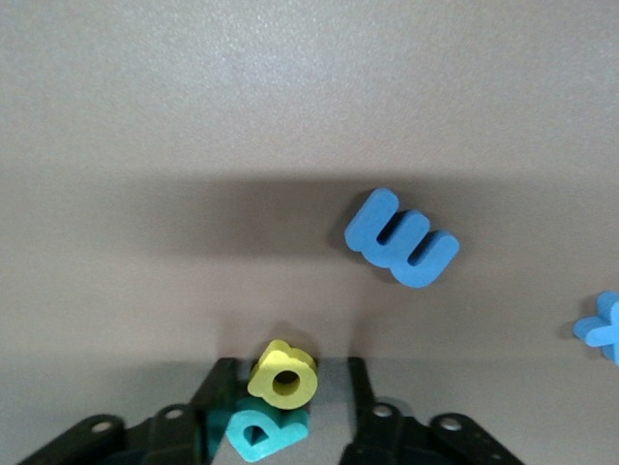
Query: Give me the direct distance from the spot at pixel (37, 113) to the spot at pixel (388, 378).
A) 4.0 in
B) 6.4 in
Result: B) 6.4 in
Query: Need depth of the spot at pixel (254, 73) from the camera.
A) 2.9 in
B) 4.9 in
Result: B) 4.9 in
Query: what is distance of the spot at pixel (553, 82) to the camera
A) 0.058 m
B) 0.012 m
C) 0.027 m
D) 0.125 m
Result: D) 0.125 m
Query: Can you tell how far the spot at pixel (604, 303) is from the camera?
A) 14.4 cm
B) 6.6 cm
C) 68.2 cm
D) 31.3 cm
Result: A) 14.4 cm
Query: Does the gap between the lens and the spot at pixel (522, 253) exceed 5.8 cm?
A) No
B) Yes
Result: B) Yes
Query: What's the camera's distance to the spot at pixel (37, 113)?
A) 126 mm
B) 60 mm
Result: A) 126 mm
